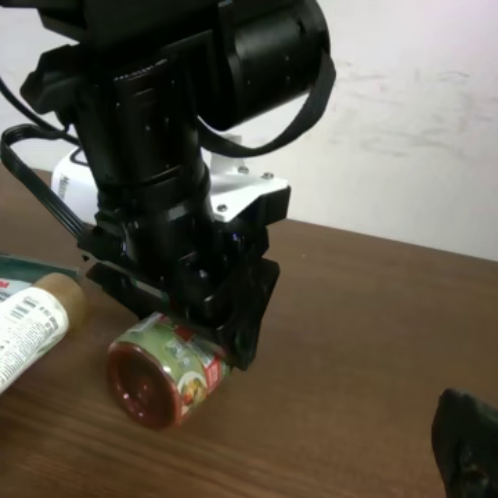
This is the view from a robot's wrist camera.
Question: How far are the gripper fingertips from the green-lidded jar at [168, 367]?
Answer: 16.9 cm

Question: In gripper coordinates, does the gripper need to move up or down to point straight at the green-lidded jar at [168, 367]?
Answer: down

